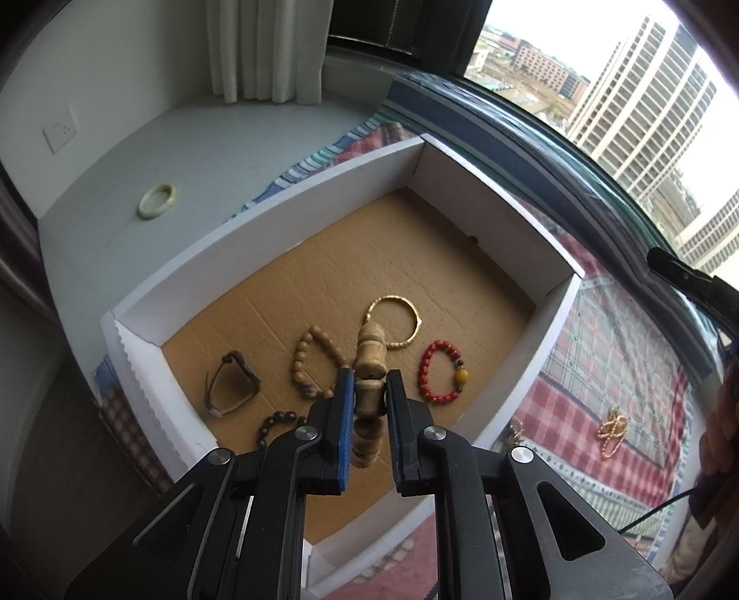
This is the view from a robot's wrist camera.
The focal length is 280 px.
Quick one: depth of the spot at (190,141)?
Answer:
~44.3cm.
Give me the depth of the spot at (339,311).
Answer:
~32.5cm.
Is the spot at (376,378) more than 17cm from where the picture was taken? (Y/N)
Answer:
N.
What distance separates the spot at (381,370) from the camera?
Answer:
~11.2cm.
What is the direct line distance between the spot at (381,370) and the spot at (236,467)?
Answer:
~6.7cm.
